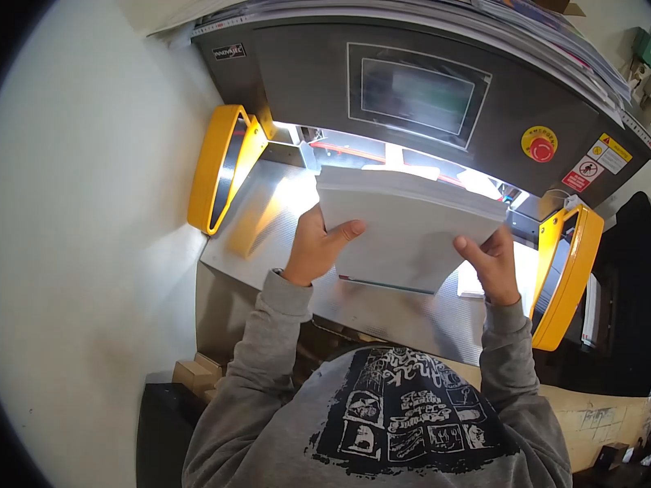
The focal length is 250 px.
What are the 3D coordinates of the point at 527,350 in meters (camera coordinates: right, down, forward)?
(0.284, 0.155, 0.245)

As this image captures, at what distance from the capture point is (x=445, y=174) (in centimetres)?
58.2

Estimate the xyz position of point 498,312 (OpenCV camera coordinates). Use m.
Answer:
(0.229, 0.093, 0.268)

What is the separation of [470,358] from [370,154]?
21.52 inches

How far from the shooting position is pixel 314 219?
0.318m

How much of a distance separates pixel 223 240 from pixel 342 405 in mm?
564

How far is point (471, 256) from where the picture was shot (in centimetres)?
25.1

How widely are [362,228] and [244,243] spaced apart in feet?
1.530

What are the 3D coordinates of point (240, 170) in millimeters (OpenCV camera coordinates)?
(-201, -170, 544)

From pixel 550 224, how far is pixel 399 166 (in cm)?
38.4

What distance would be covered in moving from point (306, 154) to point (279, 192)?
15.9 cm

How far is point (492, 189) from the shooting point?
53.3 cm

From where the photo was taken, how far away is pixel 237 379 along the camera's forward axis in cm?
30.3

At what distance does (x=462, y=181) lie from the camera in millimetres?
565

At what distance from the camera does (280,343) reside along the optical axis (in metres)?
0.345

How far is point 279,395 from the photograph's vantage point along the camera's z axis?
341mm

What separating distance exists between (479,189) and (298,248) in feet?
1.646

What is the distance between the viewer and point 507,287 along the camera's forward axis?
9.74 inches
